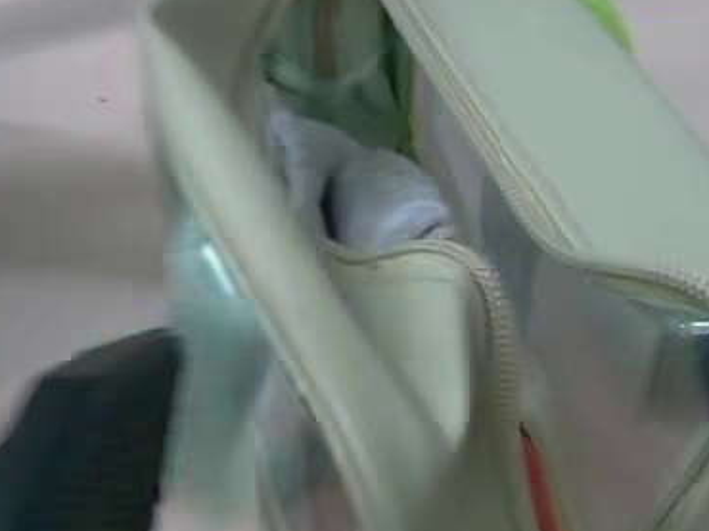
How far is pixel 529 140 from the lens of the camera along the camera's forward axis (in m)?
0.133

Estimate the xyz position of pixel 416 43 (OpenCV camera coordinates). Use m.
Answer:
(0.012, -0.044, 0.151)

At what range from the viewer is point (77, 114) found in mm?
393

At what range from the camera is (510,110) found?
138mm

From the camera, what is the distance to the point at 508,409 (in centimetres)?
11.3

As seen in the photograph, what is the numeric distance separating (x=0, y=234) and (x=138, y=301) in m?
0.081

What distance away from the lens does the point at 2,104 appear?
1.316ft

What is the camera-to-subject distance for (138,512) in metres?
0.082

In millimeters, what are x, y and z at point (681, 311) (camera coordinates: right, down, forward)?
(48, 7, 110)

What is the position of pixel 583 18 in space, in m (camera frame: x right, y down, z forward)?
(0.048, -0.052, 0.159)

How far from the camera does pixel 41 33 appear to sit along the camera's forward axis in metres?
0.442

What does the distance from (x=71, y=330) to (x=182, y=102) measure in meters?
0.203

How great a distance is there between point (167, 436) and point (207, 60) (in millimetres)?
75

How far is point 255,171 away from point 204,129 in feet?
0.046

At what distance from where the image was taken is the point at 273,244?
4.10 inches

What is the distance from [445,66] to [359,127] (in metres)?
0.052

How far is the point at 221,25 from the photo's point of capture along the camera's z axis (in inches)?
5.52
